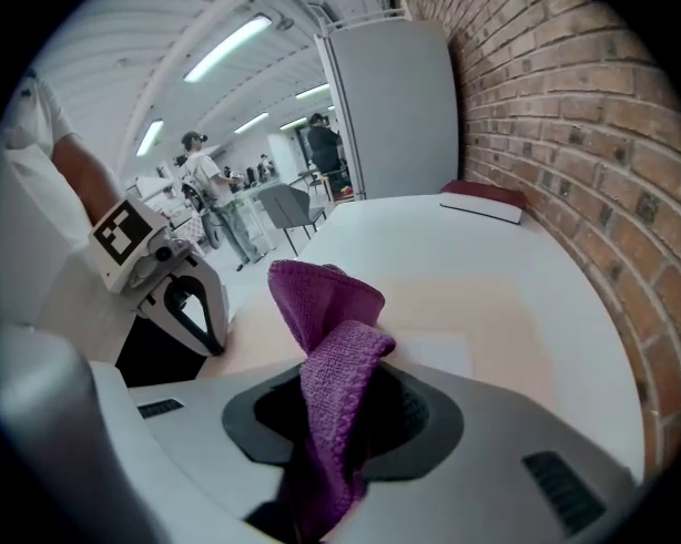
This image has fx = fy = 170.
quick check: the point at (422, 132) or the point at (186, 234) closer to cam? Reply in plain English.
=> It's the point at (422, 132).
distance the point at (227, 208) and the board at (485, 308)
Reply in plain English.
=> Just about 2337 mm.
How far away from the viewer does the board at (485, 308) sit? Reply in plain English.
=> 183 mm, roughly.
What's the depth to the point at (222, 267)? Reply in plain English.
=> About 2413 mm.
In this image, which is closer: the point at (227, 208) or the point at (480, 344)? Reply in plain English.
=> Looks like the point at (480, 344).
